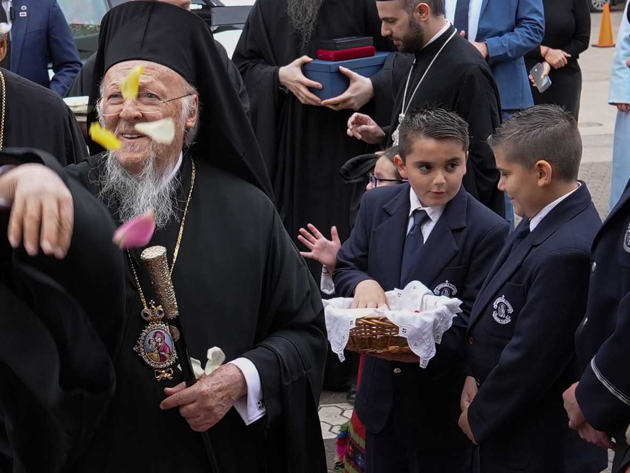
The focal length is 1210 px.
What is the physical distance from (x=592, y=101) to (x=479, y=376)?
44.1 ft

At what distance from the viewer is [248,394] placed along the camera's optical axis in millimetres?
3029

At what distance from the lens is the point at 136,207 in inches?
125

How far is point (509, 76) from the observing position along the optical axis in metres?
7.89

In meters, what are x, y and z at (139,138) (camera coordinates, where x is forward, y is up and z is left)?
(3.18, 0.26, 0.46)

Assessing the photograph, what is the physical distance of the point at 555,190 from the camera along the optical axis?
12.6 ft

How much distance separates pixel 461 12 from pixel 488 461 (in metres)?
4.71

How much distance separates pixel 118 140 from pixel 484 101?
2.79 metres

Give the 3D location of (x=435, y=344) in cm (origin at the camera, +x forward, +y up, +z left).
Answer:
(400, -35, -38)

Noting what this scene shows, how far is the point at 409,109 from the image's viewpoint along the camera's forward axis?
18.5 ft

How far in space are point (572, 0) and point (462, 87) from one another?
421 centimetres

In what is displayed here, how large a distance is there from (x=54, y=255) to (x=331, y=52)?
159 inches

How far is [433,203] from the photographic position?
14.2 ft

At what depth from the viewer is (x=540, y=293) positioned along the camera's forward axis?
12.1 ft

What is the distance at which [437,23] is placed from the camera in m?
5.72

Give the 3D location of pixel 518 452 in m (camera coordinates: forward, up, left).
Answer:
(3.74, -0.66, -0.61)

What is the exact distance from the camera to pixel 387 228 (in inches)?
176

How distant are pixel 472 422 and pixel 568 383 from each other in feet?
1.09
